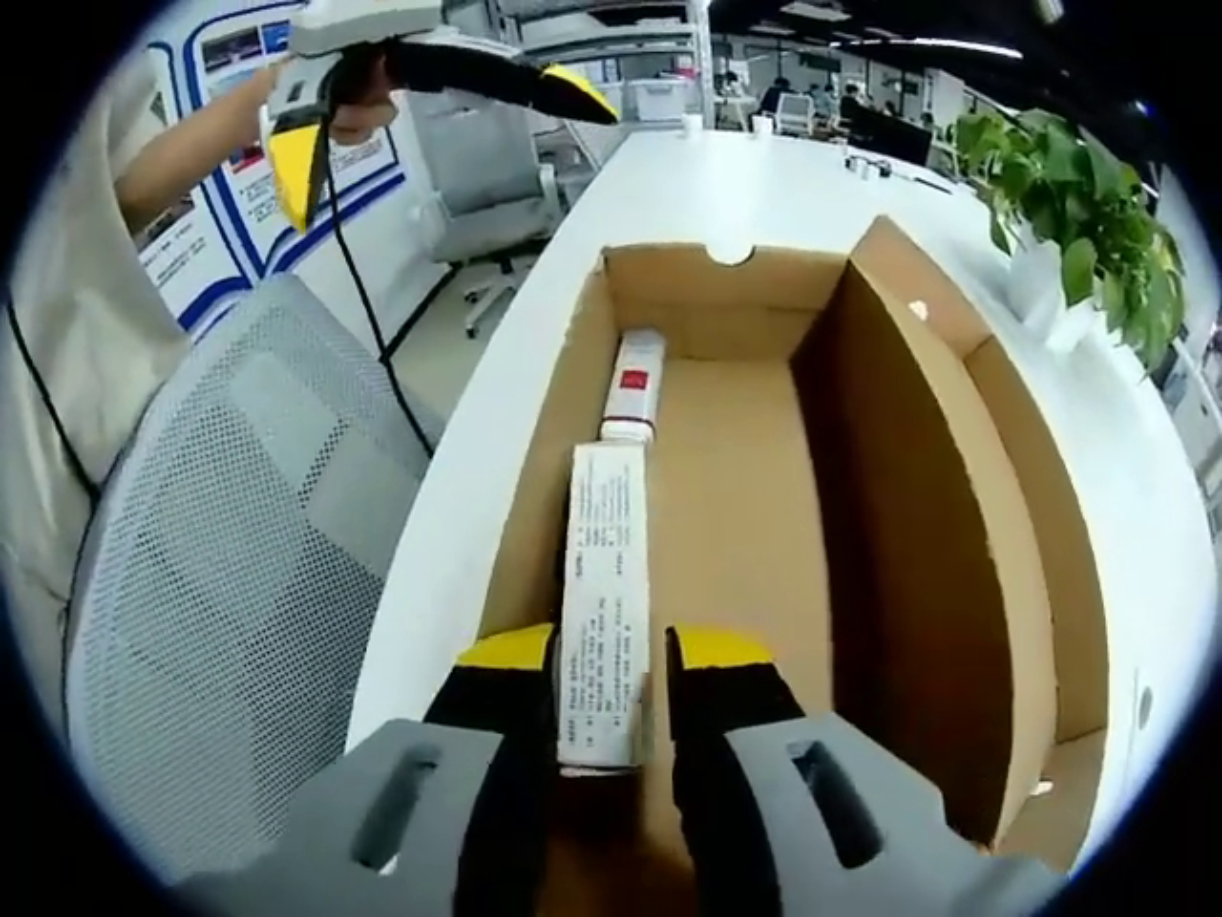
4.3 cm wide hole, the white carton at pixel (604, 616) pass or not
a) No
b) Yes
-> b) Yes
